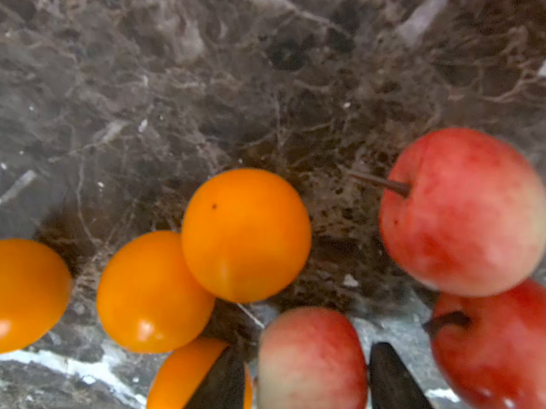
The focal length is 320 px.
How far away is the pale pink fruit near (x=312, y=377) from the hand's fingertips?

0.6 in

